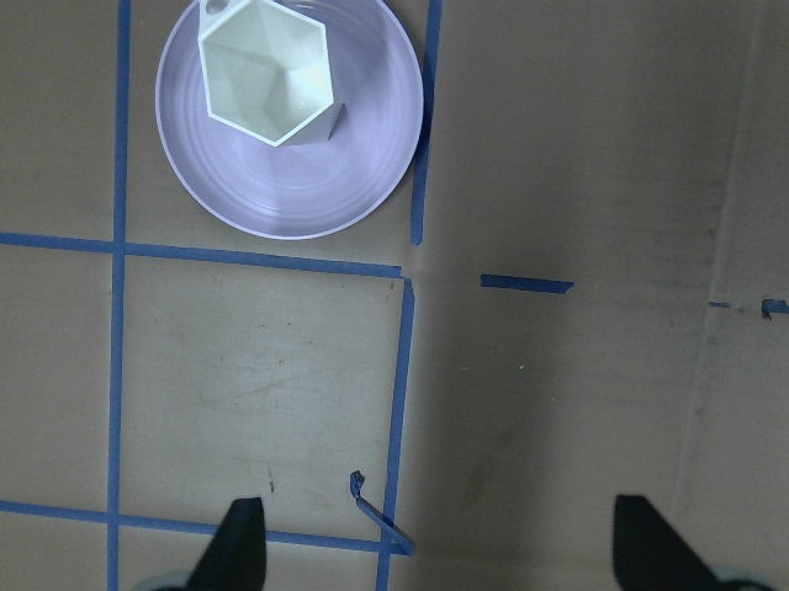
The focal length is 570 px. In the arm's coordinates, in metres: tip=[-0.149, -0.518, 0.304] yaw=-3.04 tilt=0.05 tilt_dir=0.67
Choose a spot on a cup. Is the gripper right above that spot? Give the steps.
Cup: at (269, 76)
Spot straight below the gripper: (428, 317)
Gap right in the image ≈ -0.119 m
Gap up in the image ≈ 0.188 m
Image right, in the arm's axes = (cos(yaw), sin(yaw)) = (cos(-3.04), sin(-3.04)) = (-0.995, -0.101)
Image up, in the arm's axes = (-sin(yaw), cos(yaw)) = (0.101, -0.995)
Move = gap right × image right + gap up × image up = -0.119 × (-0.995, -0.101) + 0.188 × (0.101, -0.995) = (0.137, -0.175) m
Target = tip + move = (-0.149, -0.518) + (0.137, -0.175) = (-0.012, -0.693) m
Distance to move = √(0.137² + (-0.175)²) = 0.222 m
Lined up (within 0.02 m)? 0.222 ≥ 0.02, so no
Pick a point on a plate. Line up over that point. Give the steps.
Plate: at (358, 172)
Spot straight below the gripper: (428, 317)
Gap right in the image ≈ -0.054 m
Gap up in the image ≈ 0.116 m
Image right, in the arm's axes = (cos(yaw), sin(yaw)) = (cos(-3.04), sin(-3.04)) = (-0.995, -0.101)
Image up, in the arm's axes = (-sin(yaw), cos(yaw)) = (0.101, -0.995)
Move = gap right × image right + gap up × image up = -0.054 × (-0.995, -0.101) + 0.116 × (0.101, -0.995) = (0.065, -0.110) m
Target = tip + move = (-0.149, -0.518) + (0.065, -0.110) = (-0.084, -0.628) m
Distance to move = √(0.065² + (-0.110)²) = 0.128 m
Lined up already (within 0.02 m)? 0.128 ≥ 0.02, so no
